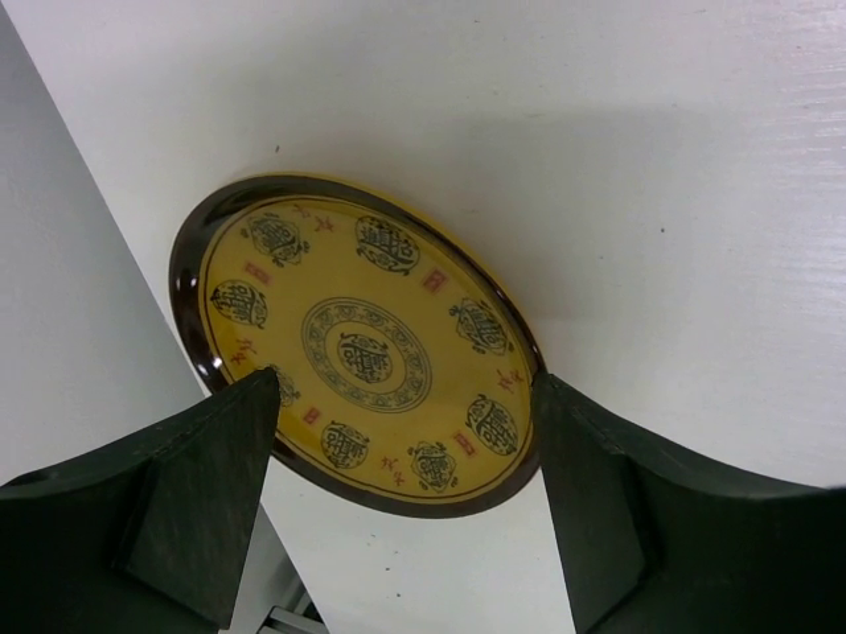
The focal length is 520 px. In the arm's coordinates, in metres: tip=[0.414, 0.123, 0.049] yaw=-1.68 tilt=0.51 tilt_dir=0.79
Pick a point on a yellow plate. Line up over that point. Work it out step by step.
Yellow plate: pixel (406, 359)
Spot straight below the gripper: (445, 326)
Error right in the picture ≈ -0.016 m
Error up in the picture ≈ -0.019 m
Picture right, in the arm's axes = (cos(yaw), sin(yaw)) = (cos(-1.68), sin(-1.68)) = (-0.109, -0.994)
Picture up, in the arm's axes = (-sin(yaw), cos(yaw)) = (0.994, -0.109)
Move = error right × picture right + error up × picture up = -0.016 × (-0.109, -0.994) + (-0.019) × (0.994, -0.109) = (-0.017, 0.018) m
Goal = tip + move = (0.414, 0.123) + (-0.017, 0.018) = (0.397, 0.141) m
Length of the move = √((-0.017)² + 0.018²) = 0.025 m
Already lined up (within 0.02 m)? 0.025 ≥ 0.02, so no
